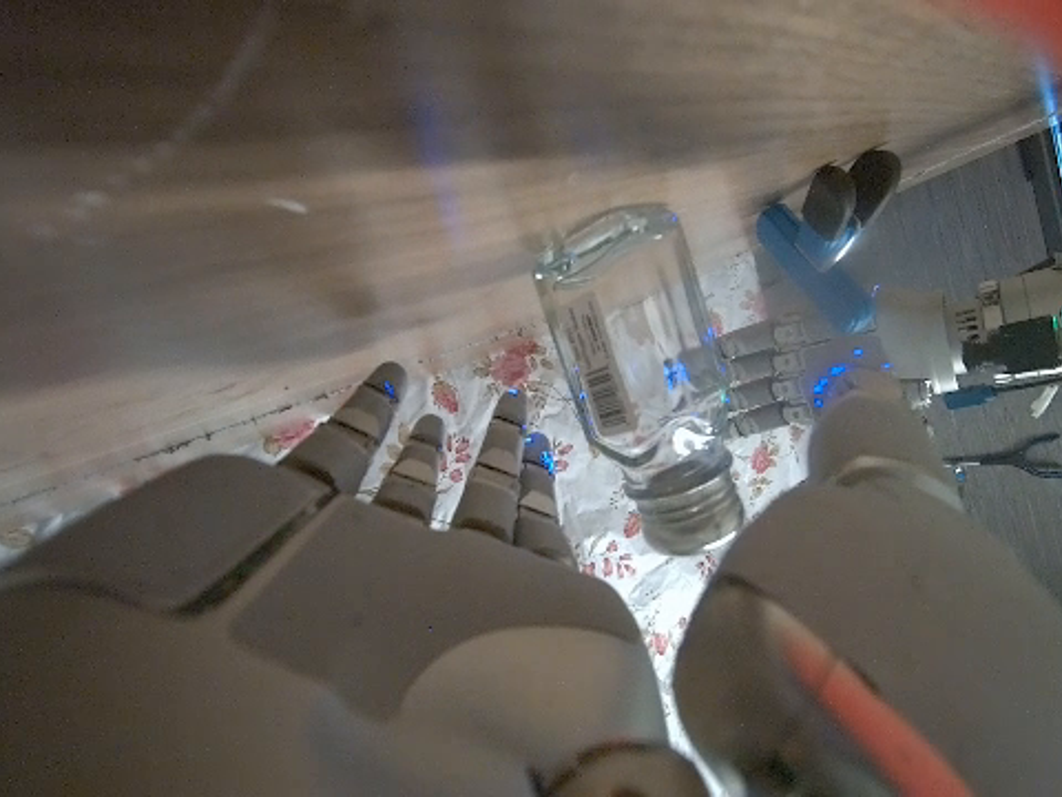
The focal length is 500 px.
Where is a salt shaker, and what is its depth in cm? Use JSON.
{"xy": [633, 379], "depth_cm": 14.5}
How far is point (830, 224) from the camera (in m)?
0.21
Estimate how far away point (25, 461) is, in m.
0.16
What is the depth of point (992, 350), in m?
0.28
